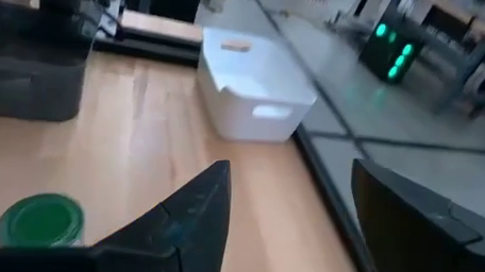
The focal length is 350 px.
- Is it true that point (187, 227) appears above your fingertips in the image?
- No.
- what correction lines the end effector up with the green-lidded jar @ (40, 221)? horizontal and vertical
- Needs 5.3 inches left and 2.7 inches down to point at the green-lidded jar @ (40, 221).
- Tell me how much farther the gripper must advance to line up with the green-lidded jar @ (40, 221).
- The green-lidded jar @ (40, 221) is 2.8 inches ahead.
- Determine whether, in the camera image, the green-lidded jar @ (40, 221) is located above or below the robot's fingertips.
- In the camera image, the green-lidded jar @ (40, 221) is below the robot's fingertips.
